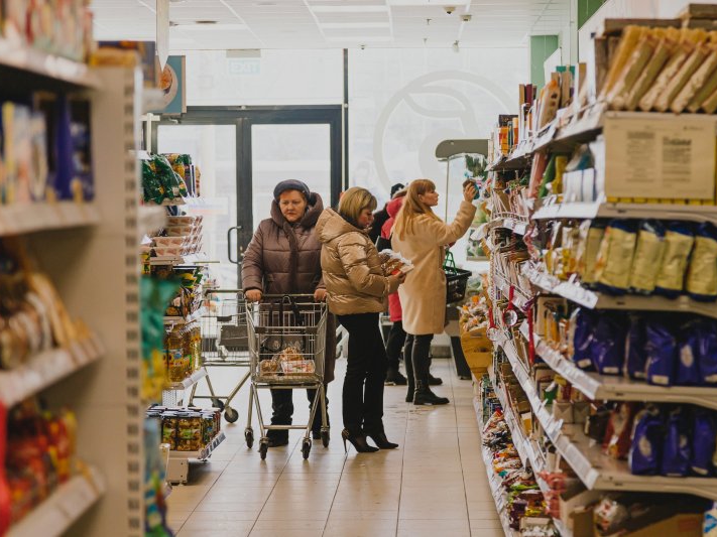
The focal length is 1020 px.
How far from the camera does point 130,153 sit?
7.85 ft

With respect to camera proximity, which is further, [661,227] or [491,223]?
[491,223]

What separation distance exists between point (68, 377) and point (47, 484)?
338 mm

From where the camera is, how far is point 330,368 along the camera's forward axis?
6.78 m

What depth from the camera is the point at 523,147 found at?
4.98m

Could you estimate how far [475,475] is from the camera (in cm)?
611

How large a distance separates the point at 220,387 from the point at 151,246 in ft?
12.8

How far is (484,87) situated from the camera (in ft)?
40.8

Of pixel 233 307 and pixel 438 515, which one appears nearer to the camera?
pixel 438 515

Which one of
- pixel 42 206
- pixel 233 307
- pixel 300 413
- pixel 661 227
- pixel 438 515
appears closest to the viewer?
pixel 42 206

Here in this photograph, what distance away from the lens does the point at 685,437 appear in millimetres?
3167

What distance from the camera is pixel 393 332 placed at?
8965mm

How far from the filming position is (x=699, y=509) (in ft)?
10.7

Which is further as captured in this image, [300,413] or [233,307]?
[233,307]

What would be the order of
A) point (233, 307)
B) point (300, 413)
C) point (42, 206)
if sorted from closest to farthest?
1. point (42, 206)
2. point (300, 413)
3. point (233, 307)

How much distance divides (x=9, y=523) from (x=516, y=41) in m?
10.9

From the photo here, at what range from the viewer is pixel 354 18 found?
1037 cm

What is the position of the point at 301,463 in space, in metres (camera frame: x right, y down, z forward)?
(-0.36, 1.23, 6.38)

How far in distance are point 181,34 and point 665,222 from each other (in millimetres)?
9016

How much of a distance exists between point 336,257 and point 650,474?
3.47 m

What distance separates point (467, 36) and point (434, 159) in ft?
5.16

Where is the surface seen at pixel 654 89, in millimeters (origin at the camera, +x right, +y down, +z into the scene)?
(921, -558, 3149)

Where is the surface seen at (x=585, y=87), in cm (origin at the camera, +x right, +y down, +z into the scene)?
(81, -65, 361)
